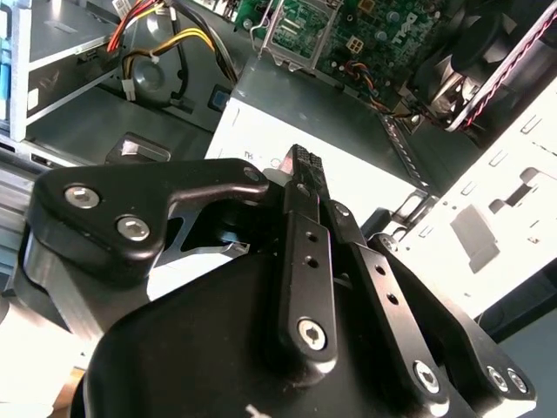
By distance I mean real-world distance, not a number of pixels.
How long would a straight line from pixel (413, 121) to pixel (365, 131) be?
Best guess: 7.0 cm.
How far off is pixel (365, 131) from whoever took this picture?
26.5 cm.
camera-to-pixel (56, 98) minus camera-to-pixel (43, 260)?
Pixel (56, 98) sits 16.2 cm further back.
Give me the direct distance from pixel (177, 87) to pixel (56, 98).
Straight line: 12.4 cm.
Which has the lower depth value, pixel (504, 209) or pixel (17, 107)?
Should be pixel (17, 107).
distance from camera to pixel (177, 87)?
34.0 cm.
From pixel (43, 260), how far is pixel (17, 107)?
It comes to 16.8 cm.
